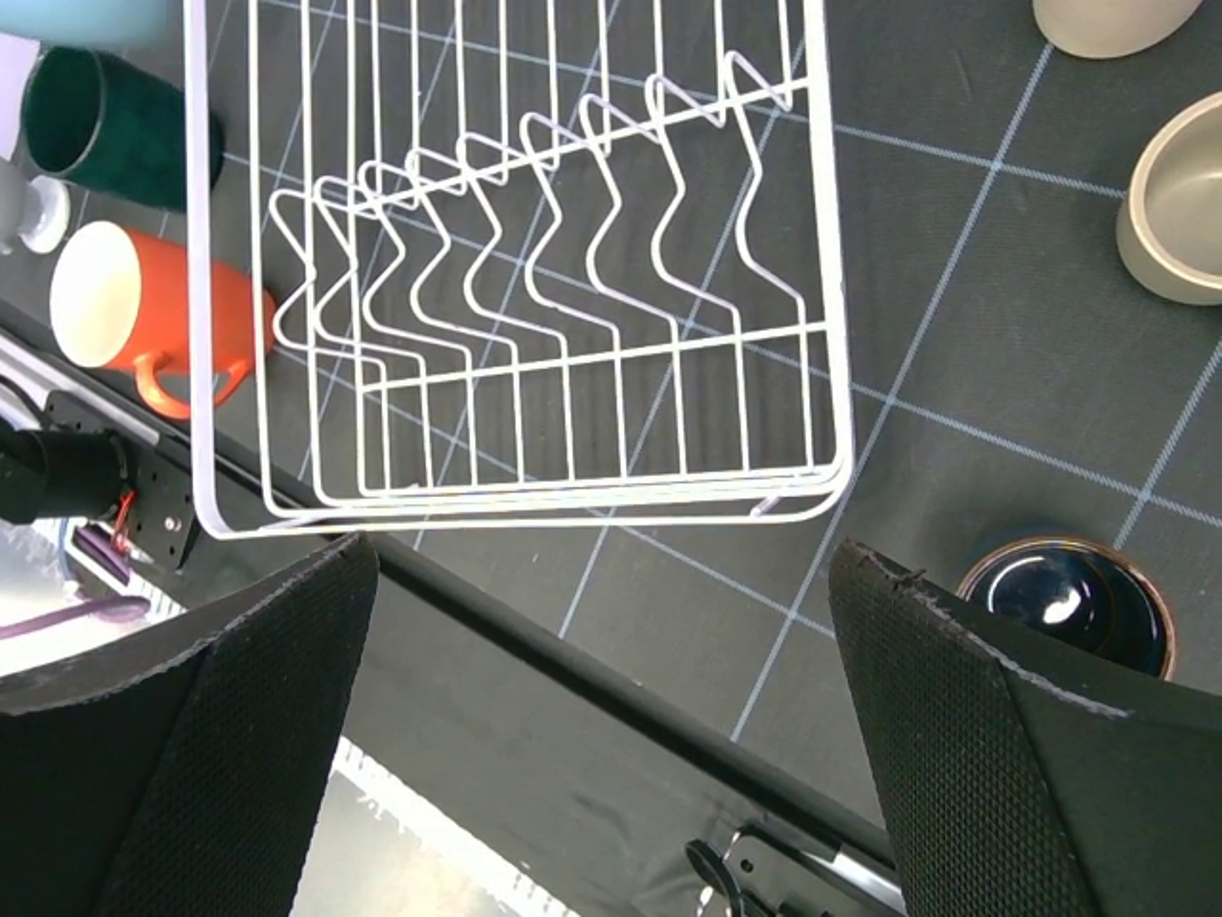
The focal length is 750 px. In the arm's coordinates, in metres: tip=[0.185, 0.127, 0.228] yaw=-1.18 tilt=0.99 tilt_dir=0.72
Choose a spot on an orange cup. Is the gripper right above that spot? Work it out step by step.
Orange cup: at (121, 277)
Spot straight below the gripper: (808, 516)
Offset right in the image ≈ -0.386 m
Offset up in the image ≈ 0.133 m
Image right, in the arm's axes = (cos(yaw), sin(yaw)) = (cos(-1.18), sin(-1.18)) = (0.381, -0.925)
Image up, in the arm's axes = (-sin(yaw), cos(yaw)) = (0.925, 0.381)
Move = offset right × image right + offset up × image up = -0.386 × (0.381, -0.925) + 0.133 × (0.925, 0.381) = (-0.024, 0.408) m
Target = tip + move = (0.185, 0.127) + (-0.024, 0.408) = (0.161, 0.535) m
Distance to move = √((-0.024)² + 0.408²) = 0.409 m
Lined up (within 0.02 m)? 0.409 ≥ 0.02, so no
